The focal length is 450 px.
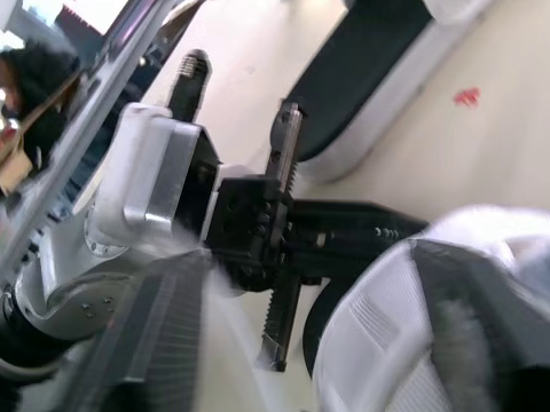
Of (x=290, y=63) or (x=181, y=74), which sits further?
(x=290, y=63)

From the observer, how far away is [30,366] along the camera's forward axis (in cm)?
27.2

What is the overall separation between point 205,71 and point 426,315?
0.12 m

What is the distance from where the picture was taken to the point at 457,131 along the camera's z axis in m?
0.21

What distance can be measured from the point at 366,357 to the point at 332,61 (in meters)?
0.21

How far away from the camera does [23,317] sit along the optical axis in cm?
25.4

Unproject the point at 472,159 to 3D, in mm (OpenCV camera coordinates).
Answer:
(87, -20, 197)

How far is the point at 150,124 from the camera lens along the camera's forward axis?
0.446ft

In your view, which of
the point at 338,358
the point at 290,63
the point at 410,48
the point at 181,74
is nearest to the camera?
the point at 338,358

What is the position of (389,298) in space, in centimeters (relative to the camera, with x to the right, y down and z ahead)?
(2.9, 2.3, 11.2)

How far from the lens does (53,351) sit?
0.879 feet

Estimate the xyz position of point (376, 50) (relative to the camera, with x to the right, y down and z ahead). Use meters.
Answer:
(0.056, -0.085, 0.248)

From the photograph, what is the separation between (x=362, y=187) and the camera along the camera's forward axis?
0.24 metres

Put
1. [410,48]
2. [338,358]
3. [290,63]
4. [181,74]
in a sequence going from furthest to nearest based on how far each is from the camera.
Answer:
[290,63] → [410,48] → [181,74] → [338,358]

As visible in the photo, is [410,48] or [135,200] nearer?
[135,200]

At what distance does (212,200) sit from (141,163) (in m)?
0.04

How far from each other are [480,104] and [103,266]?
0.20 metres

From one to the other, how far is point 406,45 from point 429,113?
0.04 metres

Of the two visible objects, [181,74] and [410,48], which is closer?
[181,74]

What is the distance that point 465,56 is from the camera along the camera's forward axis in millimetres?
230

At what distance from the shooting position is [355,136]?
24.5cm

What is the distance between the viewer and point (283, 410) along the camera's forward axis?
8.11 inches
